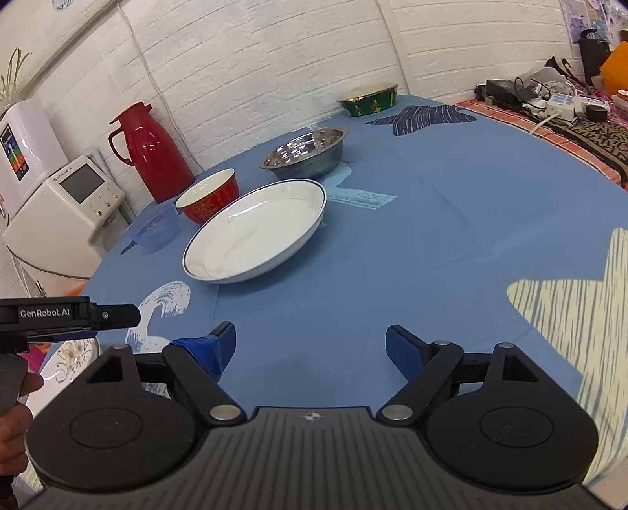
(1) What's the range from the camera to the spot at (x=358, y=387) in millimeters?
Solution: approximately 159 mm
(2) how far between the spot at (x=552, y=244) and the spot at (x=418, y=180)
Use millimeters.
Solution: approximately 174 mm
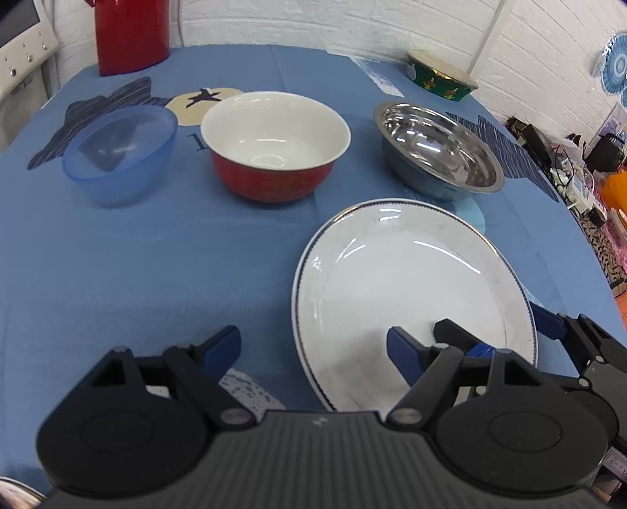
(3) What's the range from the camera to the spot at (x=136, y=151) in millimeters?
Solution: approximately 214 mm
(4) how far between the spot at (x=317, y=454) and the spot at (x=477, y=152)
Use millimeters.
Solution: approximately 322 mm
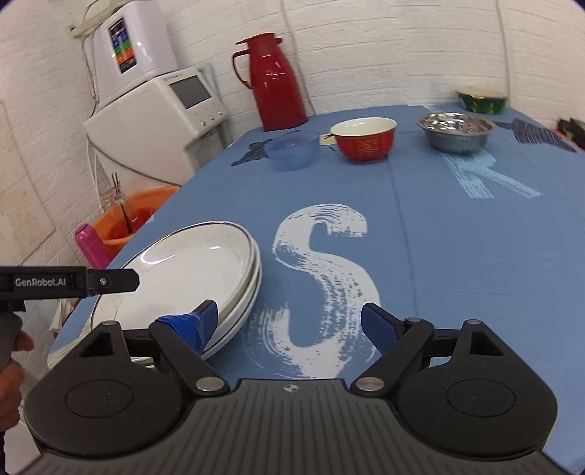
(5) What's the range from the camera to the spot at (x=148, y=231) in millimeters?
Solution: approximately 414 mm
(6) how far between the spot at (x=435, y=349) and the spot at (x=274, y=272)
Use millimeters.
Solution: approximately 192 mm
